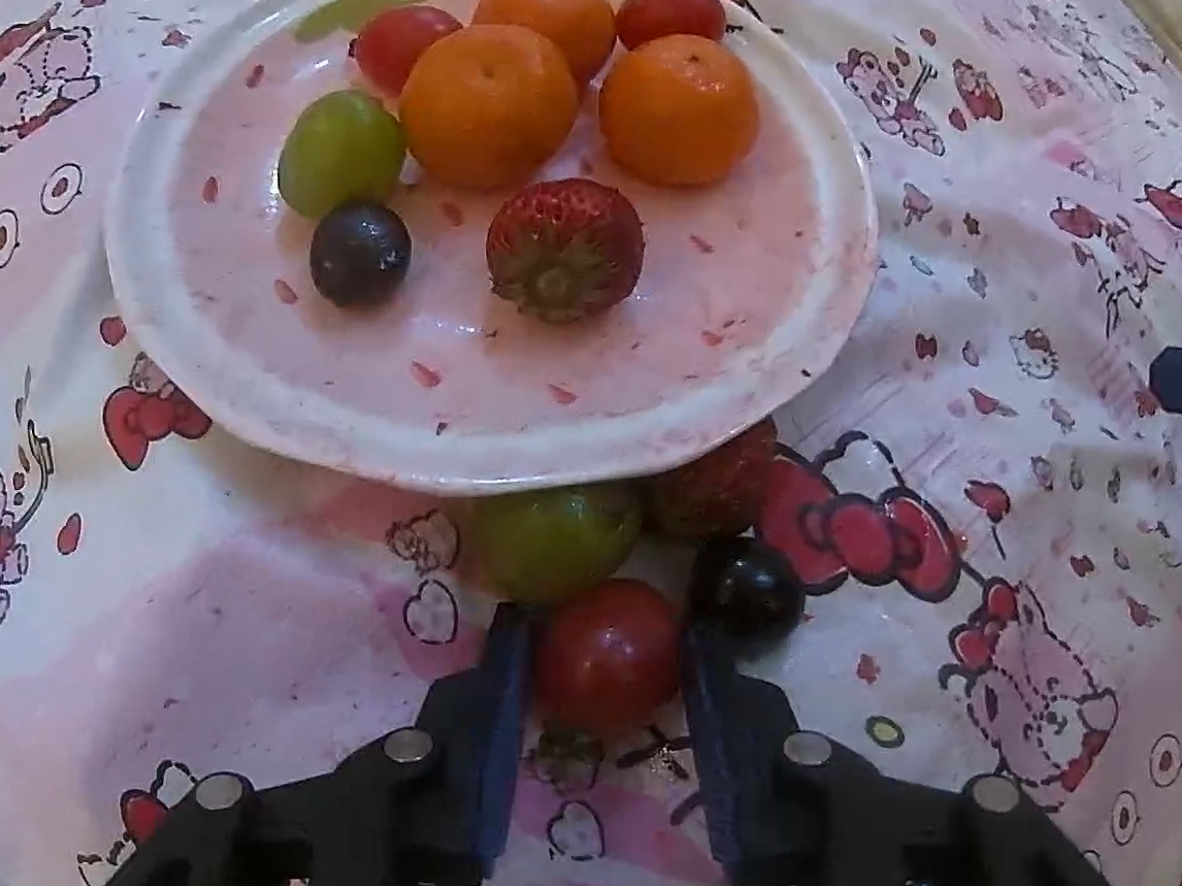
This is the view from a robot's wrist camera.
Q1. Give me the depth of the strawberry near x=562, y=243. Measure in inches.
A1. around 5in

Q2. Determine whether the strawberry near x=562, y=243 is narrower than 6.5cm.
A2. yes

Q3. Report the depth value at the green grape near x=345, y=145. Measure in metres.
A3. around 0.13m

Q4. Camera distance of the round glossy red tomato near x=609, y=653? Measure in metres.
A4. around 0.11m

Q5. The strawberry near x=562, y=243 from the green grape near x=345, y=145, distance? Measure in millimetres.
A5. around 60mm

